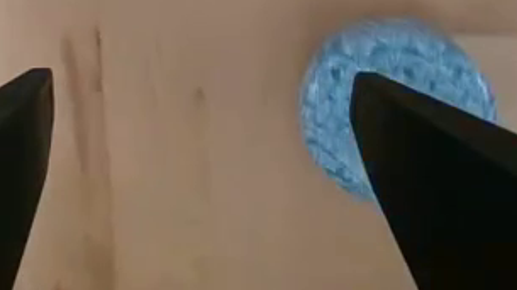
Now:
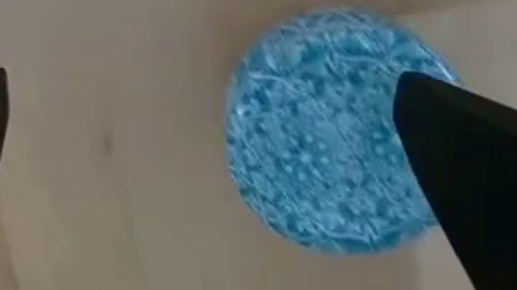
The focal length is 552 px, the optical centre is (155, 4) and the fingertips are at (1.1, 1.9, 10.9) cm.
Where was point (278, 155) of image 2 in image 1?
[341, 118]
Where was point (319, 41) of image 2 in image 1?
[386, 41]
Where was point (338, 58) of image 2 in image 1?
[399, 56]
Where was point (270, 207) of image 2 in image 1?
[327, 156]
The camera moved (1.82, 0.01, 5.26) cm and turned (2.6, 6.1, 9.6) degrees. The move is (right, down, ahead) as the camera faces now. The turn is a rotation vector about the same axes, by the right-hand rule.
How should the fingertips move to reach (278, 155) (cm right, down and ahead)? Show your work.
In image 1: (341, 118)
Lens distortion: small
Corrected for the turn = (341, 118) rotated by (-2.6, -6.1, -9.6) degrees = (297, 113)
Shift in y = 113 - 155 = -42 px
Pixels from centre = 113 - 4 = 109 px
Depth = (focal length * move down - pixels from centre * move ahead) / shift = (552 * 0.01 - 109 * 5.26) / (-42) = (5.52 - 573.34) / (-42) = -567.82 / (-42) = 13.5 cm
Right of the camera = (x - centre x) * depth / focal length = (278 - 155) * 13.5 / 552 = 3.0 cm
Down from the camera = (y - centre y) * depth / focal length = (155 - 4) * 13.5 / 552 = 3.7 cm
Offset = (right, down, depth) - fingertips = (3.0, 3.7, 13.5) - (1.1, 1.9, 10.9) = (1.9, 1.8, 2.6) cm
If I closed now, would that point be between the fingertips? no
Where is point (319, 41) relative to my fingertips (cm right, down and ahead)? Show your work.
In image 1: (386, 41)
Lens distortion: small
Corrected for the turn = (386, 41) rotated by (-2.6, -6.1, -9.6) degrees = (325, 31)
Shift in y = 31 - 41 = -10 px
Pixels from centre = 31 - 4 = 27 px
Depth = (focal length * move down - pixels from centre * move ahead) / shift = (552 * 0.01 - 27 * 5.26) / (-10) = (5.52 - 142.02) / (-10) = -136.5 / (-10) = 13.7 cm
Right of the camera = (x - centre x) * depth / focal length = (319 - 155) * 13.7 / 552 = 4.1 cm
Down from the camera = (y - centre y) * depth / focal length = (41 - 4) * 13.7 / 552 = 0.9 cm
Offset = (right, down, depth) - fingertips = (4.1, 0.9, 13.7) - (1.1, 1.9, 10.9) = (3.0, -1.0, 2.8) cm
If I closed now, would that point be between the fingertips? no
